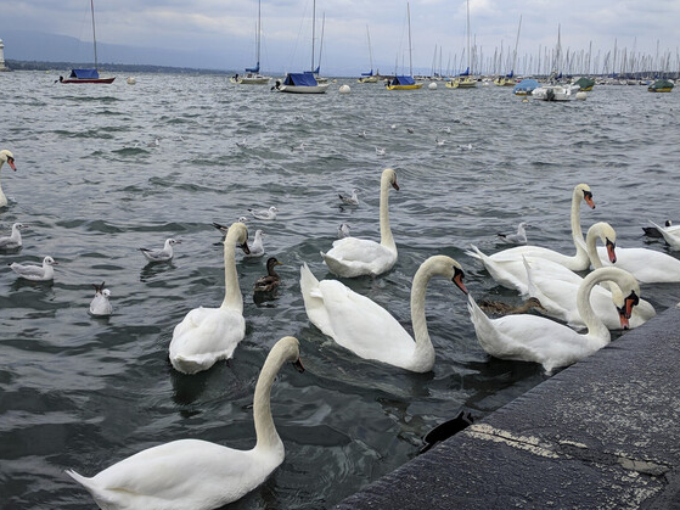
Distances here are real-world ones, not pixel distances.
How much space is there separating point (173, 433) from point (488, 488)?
8.76 feet

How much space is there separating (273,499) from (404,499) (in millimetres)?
1616

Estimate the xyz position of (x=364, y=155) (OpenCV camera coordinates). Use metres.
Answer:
(0.75, -3.09, 20.86)

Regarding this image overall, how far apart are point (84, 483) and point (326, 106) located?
44.8m

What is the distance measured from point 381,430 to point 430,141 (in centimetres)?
2096

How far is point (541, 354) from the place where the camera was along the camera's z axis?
5.68m

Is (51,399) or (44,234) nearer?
(51,399)

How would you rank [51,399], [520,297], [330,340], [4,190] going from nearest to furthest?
[51,399]
[330,340]
[520,297]
[4,190]

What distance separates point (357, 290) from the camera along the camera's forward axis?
8021 mm

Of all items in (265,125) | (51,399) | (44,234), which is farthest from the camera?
(265,125)

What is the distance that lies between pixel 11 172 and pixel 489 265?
1208 centimetres

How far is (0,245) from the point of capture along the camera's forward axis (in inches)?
345

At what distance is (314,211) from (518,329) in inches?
287

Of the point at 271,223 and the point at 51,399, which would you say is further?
the point at 271,223

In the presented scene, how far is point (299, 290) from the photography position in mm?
8072

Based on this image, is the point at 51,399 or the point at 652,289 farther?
the point at 652,289

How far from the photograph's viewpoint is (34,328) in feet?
21.2

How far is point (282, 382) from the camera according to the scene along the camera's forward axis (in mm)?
5555

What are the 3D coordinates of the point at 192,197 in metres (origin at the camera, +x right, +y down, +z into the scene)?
(-2.90, -1.13, 13.24)

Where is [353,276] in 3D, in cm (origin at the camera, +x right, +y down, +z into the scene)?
(16, 26, 846)

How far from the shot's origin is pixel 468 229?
10874 mm

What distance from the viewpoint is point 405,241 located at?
1015cm

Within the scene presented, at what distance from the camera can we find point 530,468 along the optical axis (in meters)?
2.84
